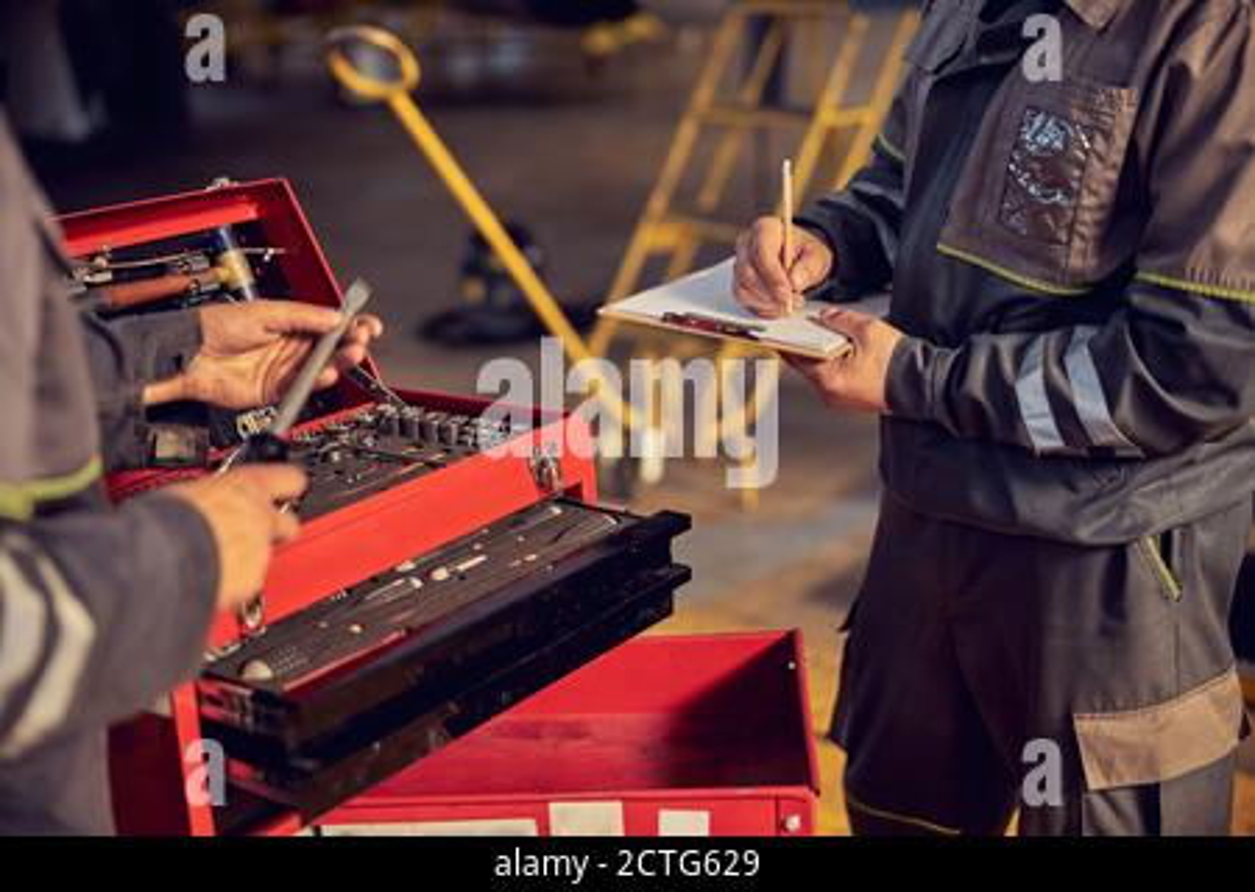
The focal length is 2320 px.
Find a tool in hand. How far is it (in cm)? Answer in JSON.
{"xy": [291, 413], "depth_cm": 195.7}
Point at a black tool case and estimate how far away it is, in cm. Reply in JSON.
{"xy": [433, 650], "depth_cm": 195.5}
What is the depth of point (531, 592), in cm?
203.5
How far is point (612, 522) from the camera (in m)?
2.19
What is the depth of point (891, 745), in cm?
249.5
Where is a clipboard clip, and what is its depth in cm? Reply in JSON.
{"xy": [712, 324], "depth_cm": 234.8}
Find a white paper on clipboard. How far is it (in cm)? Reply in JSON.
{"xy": [726, 310], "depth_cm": 241.6}
